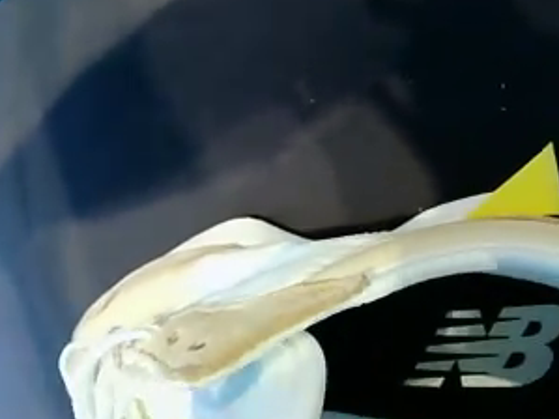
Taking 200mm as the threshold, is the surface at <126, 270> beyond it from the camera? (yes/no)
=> yes
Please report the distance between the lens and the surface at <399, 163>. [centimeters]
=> 16.3
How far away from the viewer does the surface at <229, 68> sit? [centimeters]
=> 19.3
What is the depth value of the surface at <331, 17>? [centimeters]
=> 16.8
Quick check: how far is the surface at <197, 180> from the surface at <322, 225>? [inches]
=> 2.9
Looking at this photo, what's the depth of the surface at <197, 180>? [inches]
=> 8.2
